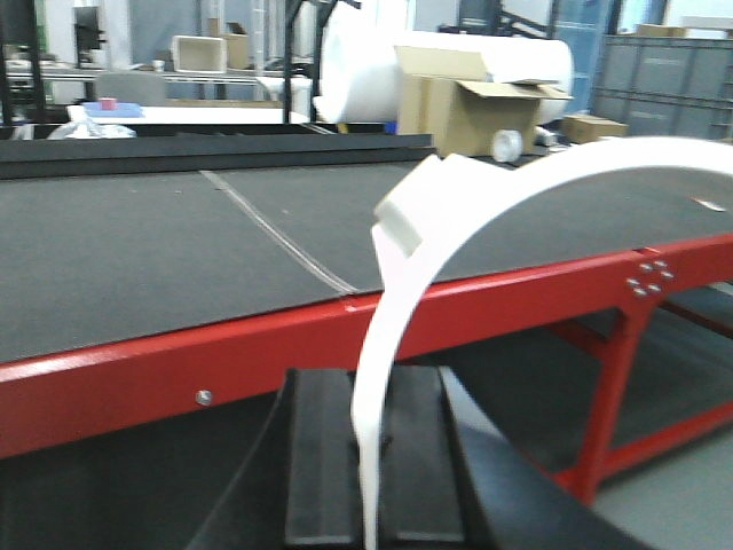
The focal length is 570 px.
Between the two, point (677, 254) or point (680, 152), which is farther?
point (677, 254)

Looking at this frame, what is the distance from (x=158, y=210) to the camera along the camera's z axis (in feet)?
3.732

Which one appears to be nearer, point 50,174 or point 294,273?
point 294,273

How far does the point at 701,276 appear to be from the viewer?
1126 millimetres

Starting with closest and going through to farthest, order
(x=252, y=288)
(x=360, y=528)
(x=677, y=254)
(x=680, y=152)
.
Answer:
(x=360, y=528) → (x=680, y=152) → (x=252, y=288) → (x=677, y=254)

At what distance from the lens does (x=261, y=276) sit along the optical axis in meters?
0.861

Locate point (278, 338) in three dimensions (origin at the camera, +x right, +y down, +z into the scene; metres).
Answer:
(-0.111, 0.102, 0.713)

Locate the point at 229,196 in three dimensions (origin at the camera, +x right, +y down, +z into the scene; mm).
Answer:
(-307, -137, 1267)

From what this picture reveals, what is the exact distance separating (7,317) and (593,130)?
190.5cm

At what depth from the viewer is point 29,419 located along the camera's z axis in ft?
1.945

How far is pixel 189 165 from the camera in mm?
1447

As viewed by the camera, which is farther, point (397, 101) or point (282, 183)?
point (397, 101)

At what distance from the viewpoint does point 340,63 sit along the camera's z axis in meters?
2.036

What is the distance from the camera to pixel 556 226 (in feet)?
3.890

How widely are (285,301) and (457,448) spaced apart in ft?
2.306

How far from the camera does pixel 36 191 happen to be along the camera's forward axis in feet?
3.958

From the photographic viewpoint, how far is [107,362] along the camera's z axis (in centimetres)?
61.8

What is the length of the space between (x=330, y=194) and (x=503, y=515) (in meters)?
1.265

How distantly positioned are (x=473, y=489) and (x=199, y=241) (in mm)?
961

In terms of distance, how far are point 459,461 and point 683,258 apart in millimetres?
1154

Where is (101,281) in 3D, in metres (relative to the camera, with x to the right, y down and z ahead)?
(-0.382, 0.034, 0.819)

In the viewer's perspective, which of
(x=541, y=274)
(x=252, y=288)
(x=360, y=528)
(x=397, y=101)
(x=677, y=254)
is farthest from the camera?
(x=397, y=101)

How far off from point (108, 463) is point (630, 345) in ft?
3.969
